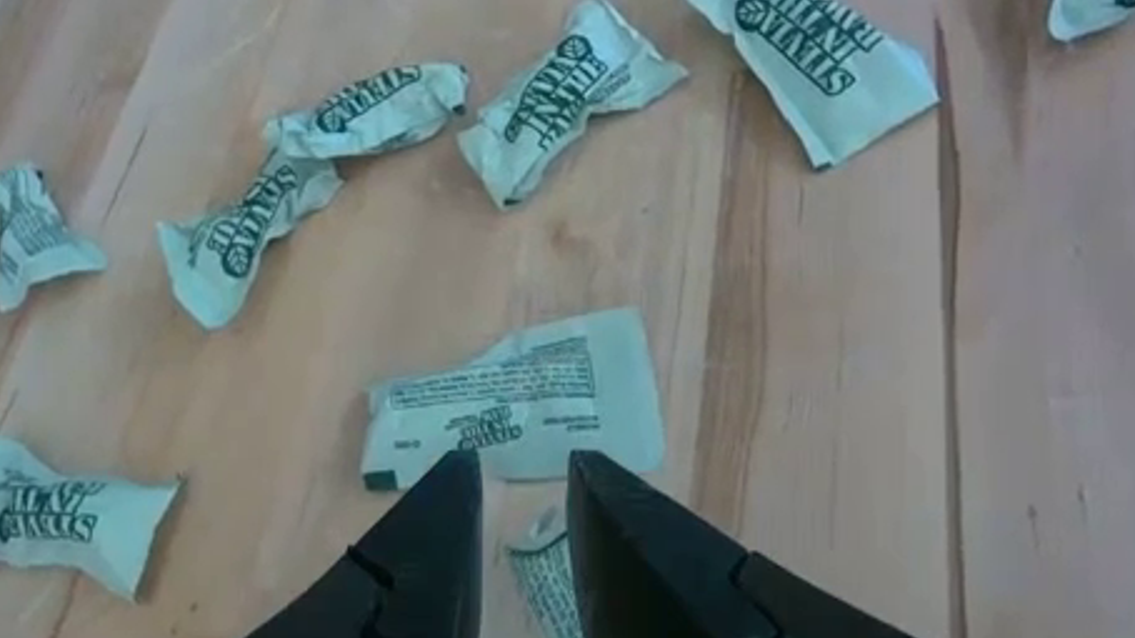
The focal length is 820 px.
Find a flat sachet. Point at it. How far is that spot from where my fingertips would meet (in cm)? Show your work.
Where the fingertips would meet: pixel (538, 493), depth ≈ 10.9 cm
Flat sachet: pixel (518, 401), depth ≈ 16.6 cm
Ahead = object depth - fingertip depth = 16.6 - 10.9 = 5.7 cm
Right of the fingertips ≈ 0.2 cm
Down from the fingertips ≈ -0.9 cm
Distance = √(ahead² + right² + down²) = √(5.7² + 0.2² + (-0.9)²) = 5.8 cm
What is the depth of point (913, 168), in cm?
17.0
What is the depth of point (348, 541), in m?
0.169
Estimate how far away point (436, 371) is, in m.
0.181
